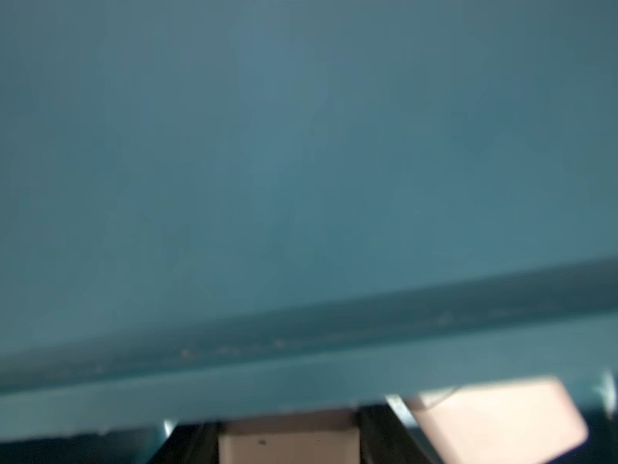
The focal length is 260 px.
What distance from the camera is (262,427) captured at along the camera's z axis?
0.069 m

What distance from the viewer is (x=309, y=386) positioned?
3.3cm

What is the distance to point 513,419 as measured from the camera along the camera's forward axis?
78 mm

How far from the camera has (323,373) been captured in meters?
0.033

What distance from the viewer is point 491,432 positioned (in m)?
0.078

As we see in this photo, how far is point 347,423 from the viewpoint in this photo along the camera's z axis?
2.66 inches

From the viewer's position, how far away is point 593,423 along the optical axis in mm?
104

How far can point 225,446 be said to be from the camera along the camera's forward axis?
59 millimetres

